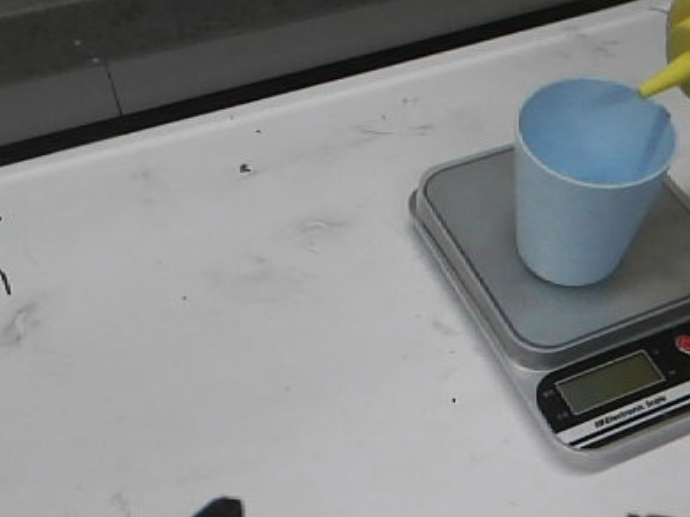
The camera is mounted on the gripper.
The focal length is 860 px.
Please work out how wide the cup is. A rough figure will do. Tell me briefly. About 0.07 metres across.
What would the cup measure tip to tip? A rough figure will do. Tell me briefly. Approximately 0.10 metres.
